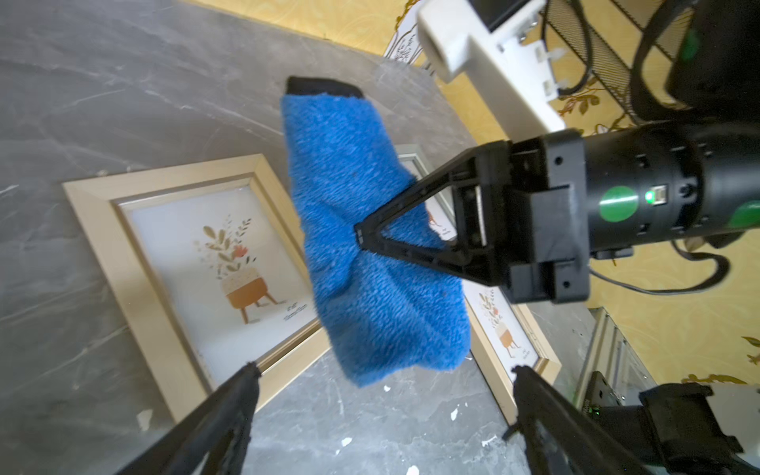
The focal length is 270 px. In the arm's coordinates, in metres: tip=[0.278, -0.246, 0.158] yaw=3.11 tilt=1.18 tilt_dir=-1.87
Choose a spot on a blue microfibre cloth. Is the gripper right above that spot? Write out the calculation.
Blue microfibre cloth: pixel (392, 310)
Where the gripper would land: (272, 411)
Gap right in the image ~ 0.019 m
Gap up in the image ~ 0.035 m
Image right, in the arm's axes = (cos(yaw), sin(yaw)) = (cos(3.11), sin(3.11)) = (-1.000, 0.032)
Image up, in the arm's axes = (-sin(yaw), cos(yaw)) = (-0.032, -1.000)
Move = gap right * image right + gap up * image up = 0.019 * (-1.000, 0.032) + 0.035 * (-0.032, -1.000) = (-0.020, -0.034) m
Goal = tip + move = (0.278, -0.246) + (-0.020, -0.034) = (0.258, -0.280) m
Length of the move = sqrt((-0.020)**2 + (-0.034)**2) = 0.039 m
Lined up (within 0.02 m)? 0.039 >= 0.02, so no
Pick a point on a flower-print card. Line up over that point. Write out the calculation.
Flower-print card: pixel (241, 301)
Where the gripper would land: (272, 411)
Gap right in the image ~ -0.042 m
Gap up in the image ~ 0.072 m
Image right, in the arm's axes = (cos(yaw), sin(yaw)) = (cos(3.11), sin(3.11)) = (-1.000, 0.032)
Image up, in the arm's axes = (-sin(yaw), cos(yaw)) = (-0.032, -1.000)
Move = gap right * image right + gap up * image up = -0.042 * (-1.000, 0.032) + 0.072 * (-0.032, -1.000) = (0.040, -0.073) m
Goal = tip + move = (0.278, -0.246) + (0.040, -0.073) = (0.318, -0.319) m
Length of the move = sqrt(0.040**2 + (-0.073)**2) = 0.083 m
Lined up already (within 0.02 m)? 0.083 >= 0.02, so no
